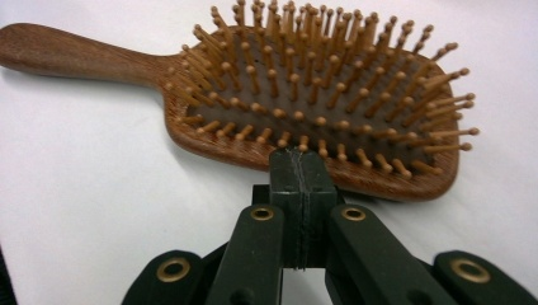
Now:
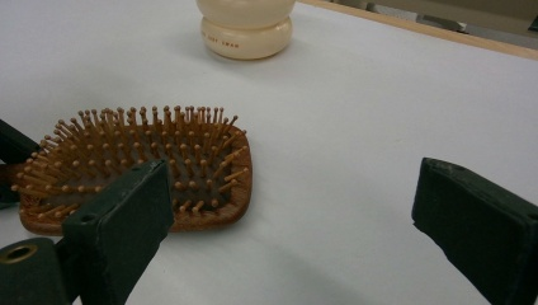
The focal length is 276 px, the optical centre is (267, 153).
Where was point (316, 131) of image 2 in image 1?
[534, 90]
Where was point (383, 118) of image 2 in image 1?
out of view
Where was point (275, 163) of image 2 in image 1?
[473, 125]
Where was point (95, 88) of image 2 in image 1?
out of view
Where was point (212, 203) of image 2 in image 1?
[411, 166]
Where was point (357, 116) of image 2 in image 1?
out of view
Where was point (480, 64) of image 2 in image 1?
out of view
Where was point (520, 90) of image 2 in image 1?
out of view
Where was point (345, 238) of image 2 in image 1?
out of view
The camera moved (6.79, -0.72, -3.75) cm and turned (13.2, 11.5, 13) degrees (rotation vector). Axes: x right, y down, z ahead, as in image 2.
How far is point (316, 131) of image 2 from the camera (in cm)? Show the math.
In image 1: (534, 90)
Lens distortion: small
Without the rotation = (534, 90) rotated by (-13.2, -11.5, -13) degrees = (426, 116)
Disparity in x = 426 - 316 = 110 px
Pixels from centre = 426 - 267 = 159 px
Depth = (focal length × move right - pixels from centre × move ahead) / disparity = (276 × 6.79 - 159 × (-3.75)) / 110 = (1874.04 - (-596.25)) / 110 = 2470.29 / 110 = 22.5 cm
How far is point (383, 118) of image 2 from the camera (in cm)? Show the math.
In image 1: out of view, so can't triangulate
Estimated depth ≈ 23.6 cm
